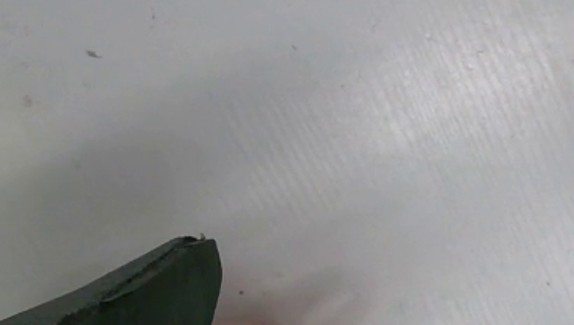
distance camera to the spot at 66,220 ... 33.1 cm
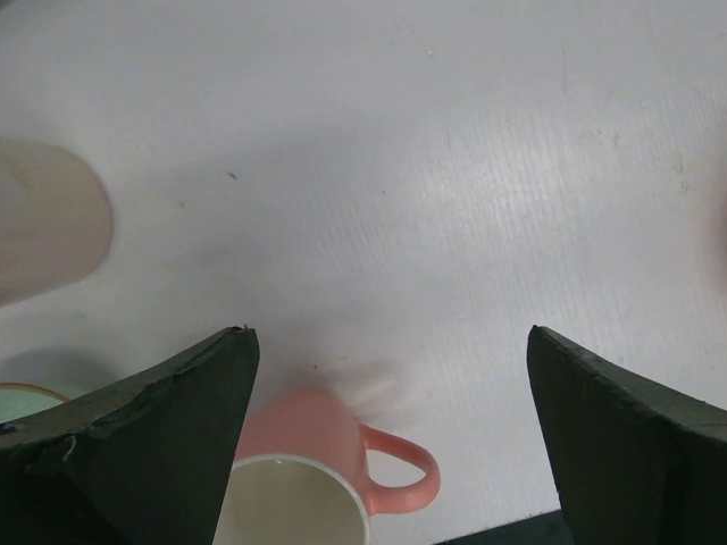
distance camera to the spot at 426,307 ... 30.6 cm
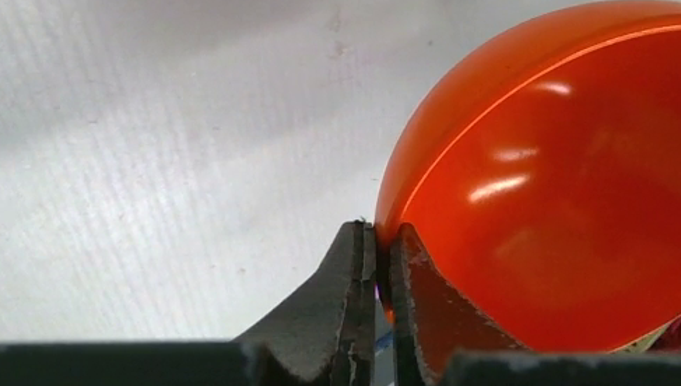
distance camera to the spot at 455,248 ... 18.8 cm
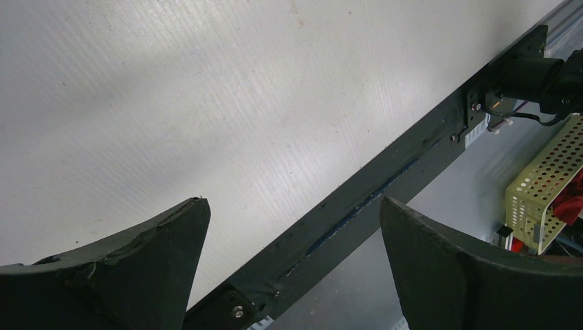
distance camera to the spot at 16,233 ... 21.0 cm
